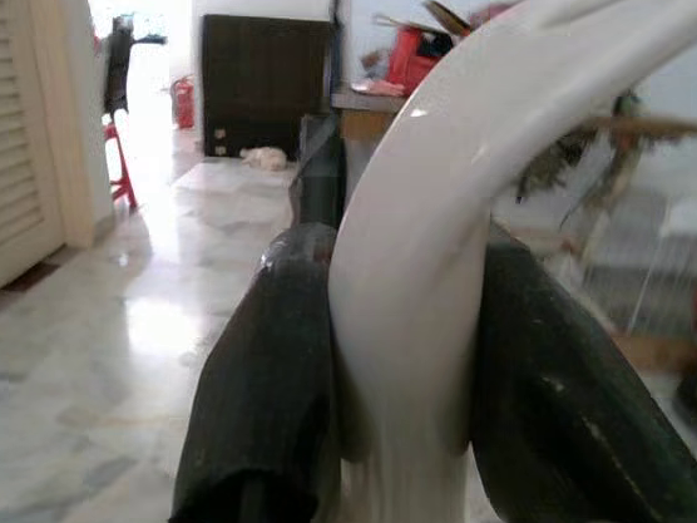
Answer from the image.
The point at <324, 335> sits 7 cm from the camera.
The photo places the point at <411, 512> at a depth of 8 cm.
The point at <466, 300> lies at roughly 6 cm from the camera.
